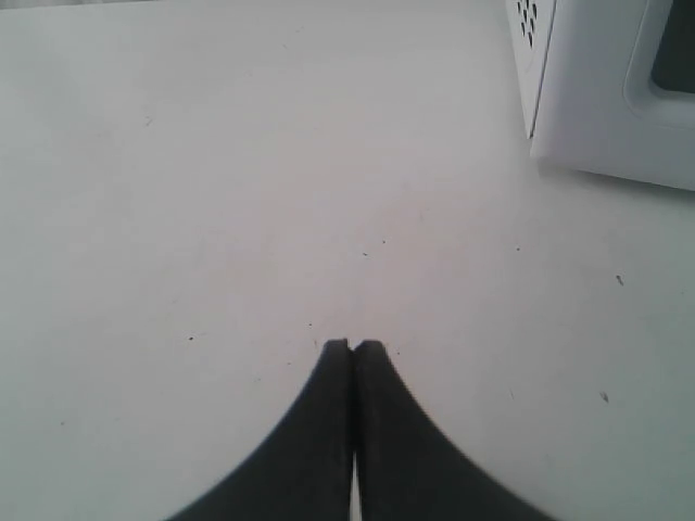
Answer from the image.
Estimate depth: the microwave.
29.8 centimeters

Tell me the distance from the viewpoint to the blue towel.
Blue towel not visible

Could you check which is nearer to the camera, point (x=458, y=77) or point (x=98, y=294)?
Point (x=98, y=294)

